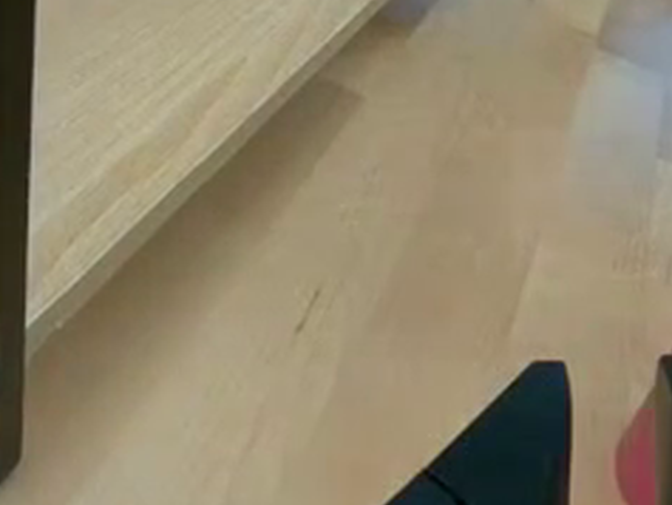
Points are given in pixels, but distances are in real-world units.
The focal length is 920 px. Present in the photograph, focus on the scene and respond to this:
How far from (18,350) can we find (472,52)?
34.2 cm

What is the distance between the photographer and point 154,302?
30.8 centimetres

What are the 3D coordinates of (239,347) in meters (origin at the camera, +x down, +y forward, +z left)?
(0.030, 0.301, 0.028)

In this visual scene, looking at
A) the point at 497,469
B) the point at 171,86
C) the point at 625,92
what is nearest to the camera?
the point at 497,469

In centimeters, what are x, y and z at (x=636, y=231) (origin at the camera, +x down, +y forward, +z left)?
(-1.0, 40.3, -13.7)

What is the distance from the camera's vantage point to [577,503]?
279 mm

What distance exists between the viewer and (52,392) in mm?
274

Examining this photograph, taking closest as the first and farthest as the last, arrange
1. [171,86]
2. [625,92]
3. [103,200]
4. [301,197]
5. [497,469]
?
[497,469] < [103,200] < [171,86] < [301,197] < [625,92]

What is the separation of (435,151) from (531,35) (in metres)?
0.16

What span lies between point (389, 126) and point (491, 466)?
355mm

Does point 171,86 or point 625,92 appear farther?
point 625,92

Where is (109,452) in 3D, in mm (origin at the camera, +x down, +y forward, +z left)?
(53, 262, 58)

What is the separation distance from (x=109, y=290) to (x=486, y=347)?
0.13 m

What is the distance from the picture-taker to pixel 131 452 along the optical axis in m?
0.26

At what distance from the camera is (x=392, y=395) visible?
0.30 meters

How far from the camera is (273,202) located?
0.36 meters

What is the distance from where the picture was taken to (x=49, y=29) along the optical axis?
0.32m

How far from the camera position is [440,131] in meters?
0.43

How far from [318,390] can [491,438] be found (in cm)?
21.6

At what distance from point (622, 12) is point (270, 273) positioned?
0.38 meters

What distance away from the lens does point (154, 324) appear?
0.30 metres

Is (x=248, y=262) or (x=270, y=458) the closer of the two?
(x=270, y=458)

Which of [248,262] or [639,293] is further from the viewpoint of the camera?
[639,293]
